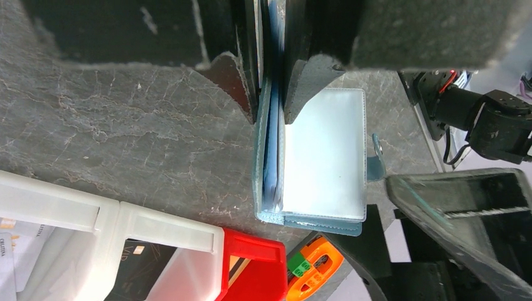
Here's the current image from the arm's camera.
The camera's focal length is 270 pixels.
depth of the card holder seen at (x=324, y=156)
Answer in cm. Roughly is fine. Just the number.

18

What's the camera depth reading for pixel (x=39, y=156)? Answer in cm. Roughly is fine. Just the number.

21

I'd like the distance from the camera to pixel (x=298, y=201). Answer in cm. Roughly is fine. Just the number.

17

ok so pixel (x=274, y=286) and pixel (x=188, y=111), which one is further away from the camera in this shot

pixel (x=274, y=286)

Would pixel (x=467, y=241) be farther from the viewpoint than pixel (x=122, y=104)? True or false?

false

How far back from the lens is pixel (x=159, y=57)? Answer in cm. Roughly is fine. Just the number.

3

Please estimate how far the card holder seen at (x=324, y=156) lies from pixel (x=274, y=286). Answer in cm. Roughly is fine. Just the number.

26

